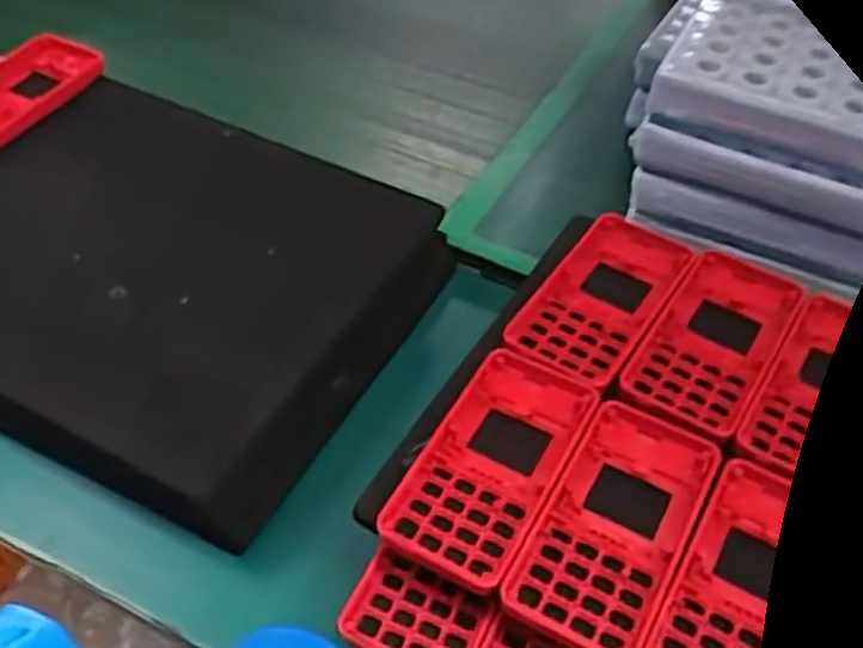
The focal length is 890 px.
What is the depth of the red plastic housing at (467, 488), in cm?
43.2
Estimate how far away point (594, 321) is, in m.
0.490
